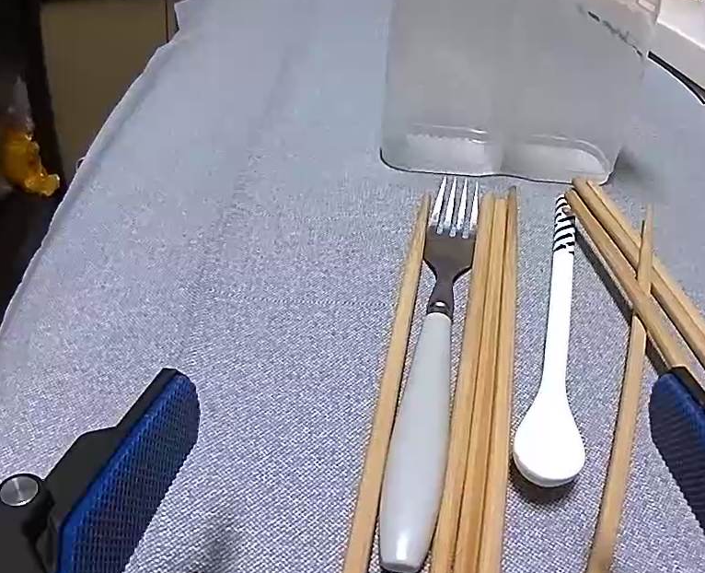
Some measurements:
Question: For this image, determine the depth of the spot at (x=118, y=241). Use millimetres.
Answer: 246 mm from the camera.

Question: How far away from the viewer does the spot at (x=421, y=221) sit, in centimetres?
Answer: It's about 27.2 cm away.

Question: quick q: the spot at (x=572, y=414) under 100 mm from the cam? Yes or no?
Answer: No

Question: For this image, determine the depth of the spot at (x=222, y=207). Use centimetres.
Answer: 27.2 cm from the camera.

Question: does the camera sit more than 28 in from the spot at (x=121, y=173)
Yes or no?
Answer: No

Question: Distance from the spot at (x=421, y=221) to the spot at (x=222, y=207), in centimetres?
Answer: It comes to 9.8 cm.

